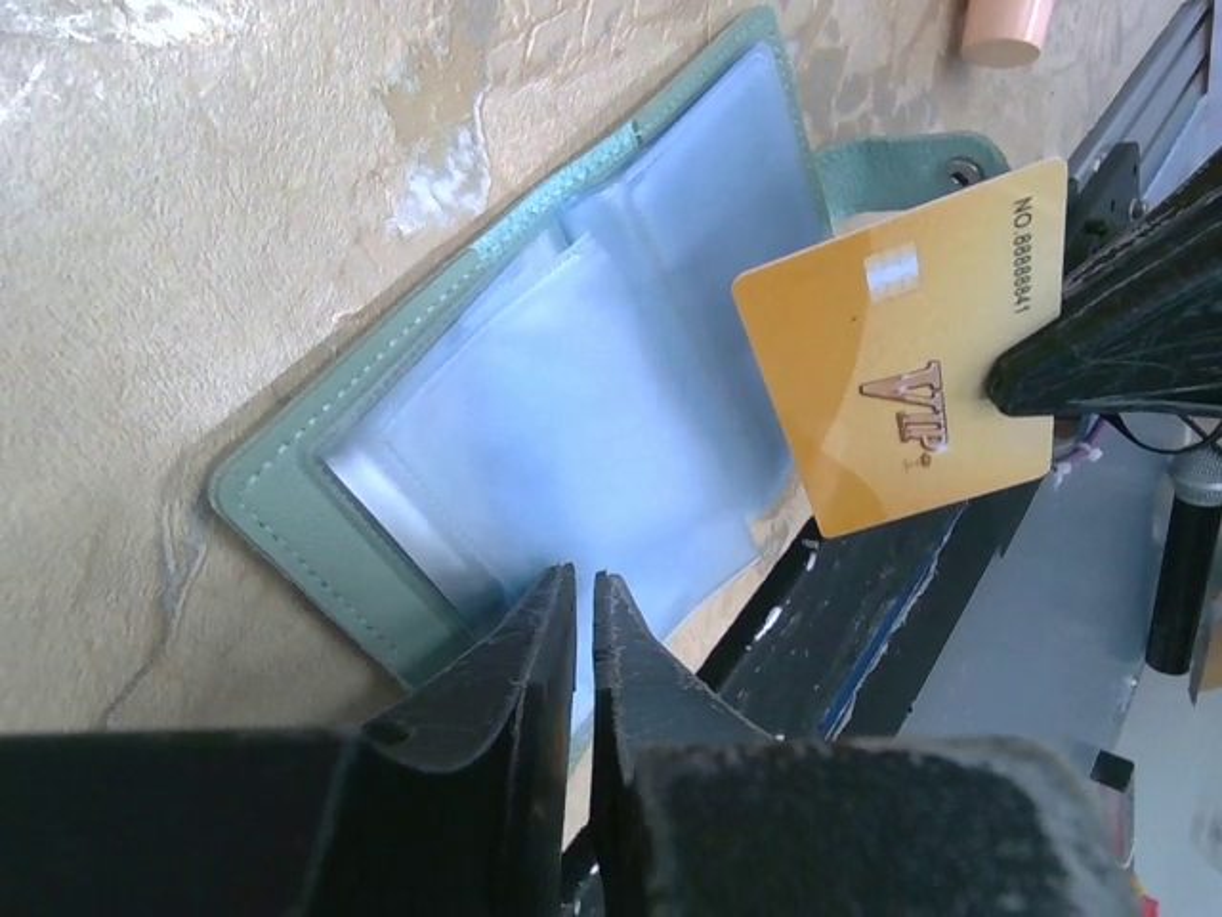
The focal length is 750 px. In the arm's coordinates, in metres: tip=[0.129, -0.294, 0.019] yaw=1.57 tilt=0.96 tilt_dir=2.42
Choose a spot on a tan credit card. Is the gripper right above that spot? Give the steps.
Tan credit card: at (881, 325)
Where the gripper would land: (549, 575)
Offset right in the image ≈ 0.036 m
Offset up in the image ≈ 0.052 m
Image right, in the arm's axes = (cos(yaw), sin(yaw)) = (cos(1.57), sin(1.57)) = (0.001, 1.000)
Image up, in the arm's axes = (-sin(yaw), cos(yaw)) = (-1.000, 0.001)
Move = offset right * image right + offset up * image up = 0.036 * (0.001, 1.000) + 0.052 * (-1.000, 0.001) = (-0.052, 0.036) m
Goal = tip + move = (0.129, -0.294) + (-0.052, 0.036) = (0.077, -0.258) m
Distance to move = sqrt((-0.052)^2 + 0.036^2) = 0.063 m
Lined up (within 0.02 m)? 0.063 >= 0.02, so no
